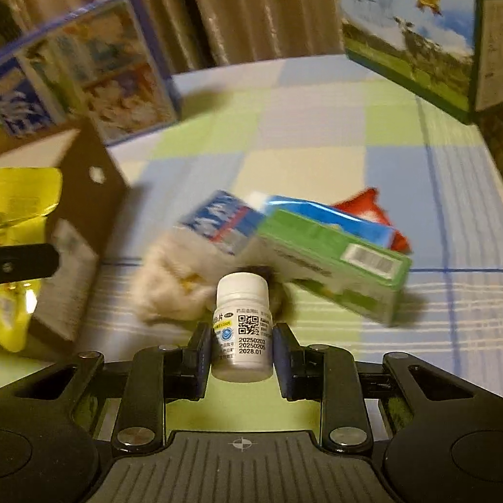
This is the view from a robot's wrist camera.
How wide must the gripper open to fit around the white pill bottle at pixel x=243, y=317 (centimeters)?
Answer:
2.2
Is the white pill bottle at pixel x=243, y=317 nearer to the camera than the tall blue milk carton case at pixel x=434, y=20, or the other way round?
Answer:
white pill bottle
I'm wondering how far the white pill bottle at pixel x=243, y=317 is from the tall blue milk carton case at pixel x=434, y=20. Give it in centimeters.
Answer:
42.6
